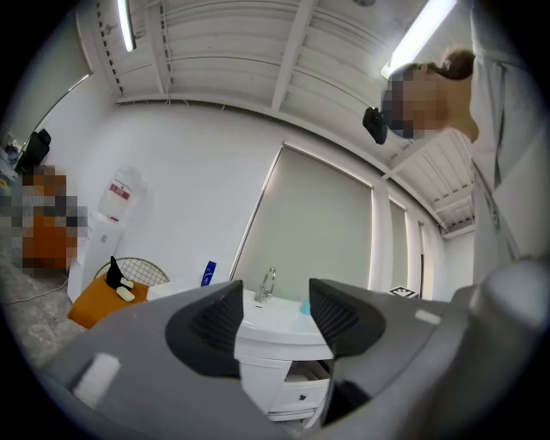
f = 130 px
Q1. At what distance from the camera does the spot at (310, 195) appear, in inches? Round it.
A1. about 58 in

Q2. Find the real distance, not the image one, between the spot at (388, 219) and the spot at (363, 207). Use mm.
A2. about 409 mm

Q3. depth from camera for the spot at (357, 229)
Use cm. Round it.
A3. about 149 cm

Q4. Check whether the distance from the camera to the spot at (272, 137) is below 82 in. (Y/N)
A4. Y

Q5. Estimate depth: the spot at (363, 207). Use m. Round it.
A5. about 1.64 m

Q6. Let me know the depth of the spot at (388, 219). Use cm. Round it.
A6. about 150 cm

